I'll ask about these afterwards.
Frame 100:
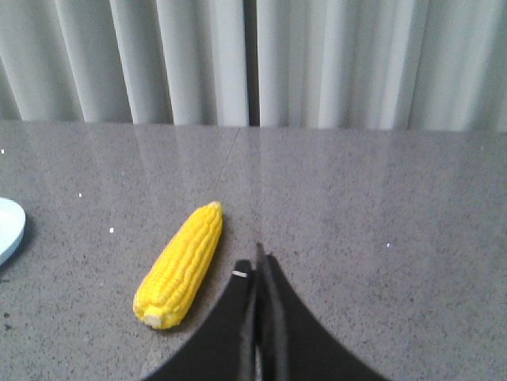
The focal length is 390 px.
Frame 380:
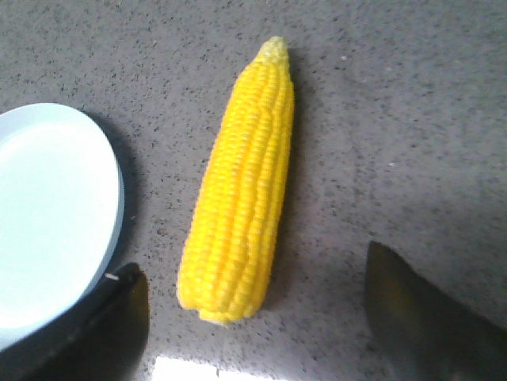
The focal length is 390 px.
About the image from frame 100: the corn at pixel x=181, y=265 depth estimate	369 mm
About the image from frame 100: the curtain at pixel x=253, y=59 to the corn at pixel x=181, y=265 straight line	476 mm
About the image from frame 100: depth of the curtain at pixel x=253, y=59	727 mm
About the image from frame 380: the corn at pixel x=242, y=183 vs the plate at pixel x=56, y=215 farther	the plate
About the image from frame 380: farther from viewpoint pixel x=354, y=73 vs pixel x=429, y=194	pixel x=354, y=73
